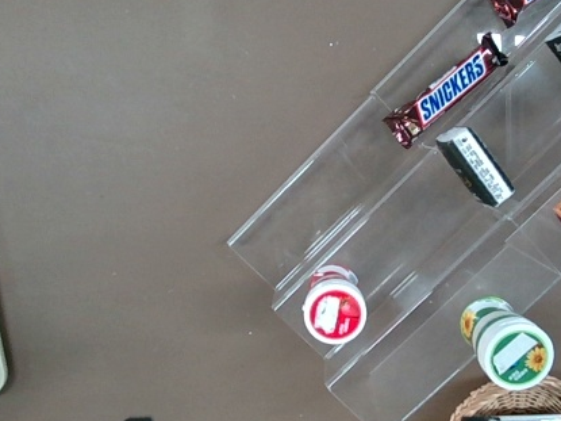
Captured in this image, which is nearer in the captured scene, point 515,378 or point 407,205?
point 515,378

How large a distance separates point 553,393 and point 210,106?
1.639ft

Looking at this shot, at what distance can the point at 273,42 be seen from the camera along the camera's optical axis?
1.913 feet

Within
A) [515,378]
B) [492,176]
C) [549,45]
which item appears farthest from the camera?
[549,45]

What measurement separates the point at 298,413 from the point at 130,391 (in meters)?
0.197

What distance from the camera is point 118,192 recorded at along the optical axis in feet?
2.023

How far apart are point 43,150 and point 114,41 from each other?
0.140 metres

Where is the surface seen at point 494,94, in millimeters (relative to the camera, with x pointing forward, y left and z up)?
(554, -226, 124)

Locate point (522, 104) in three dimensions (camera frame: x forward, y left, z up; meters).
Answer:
(0.562, -0.261, 0.115)

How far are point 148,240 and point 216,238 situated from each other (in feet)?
0.250

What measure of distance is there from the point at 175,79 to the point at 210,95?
1.56 inches

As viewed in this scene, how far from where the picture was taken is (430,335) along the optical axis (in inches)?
20.47

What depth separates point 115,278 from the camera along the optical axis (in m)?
0.629

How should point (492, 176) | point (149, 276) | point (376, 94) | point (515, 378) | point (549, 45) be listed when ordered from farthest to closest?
point (149, 276) → point (376, 94) → point (549, 45) → point (492, 176) → point (515, 378)

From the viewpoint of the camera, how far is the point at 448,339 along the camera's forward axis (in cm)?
51.3

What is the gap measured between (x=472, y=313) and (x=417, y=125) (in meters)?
0.183

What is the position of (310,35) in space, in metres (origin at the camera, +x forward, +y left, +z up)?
(0.579, -0.032, 0.185)

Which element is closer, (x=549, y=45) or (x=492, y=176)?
(x=492, y=176)

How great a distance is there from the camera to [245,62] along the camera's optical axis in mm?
588

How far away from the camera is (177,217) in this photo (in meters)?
0.615

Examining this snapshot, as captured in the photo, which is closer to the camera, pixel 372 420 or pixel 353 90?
pixel 372 420

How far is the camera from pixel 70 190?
0.621 meters

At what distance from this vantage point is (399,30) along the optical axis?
0.572 m
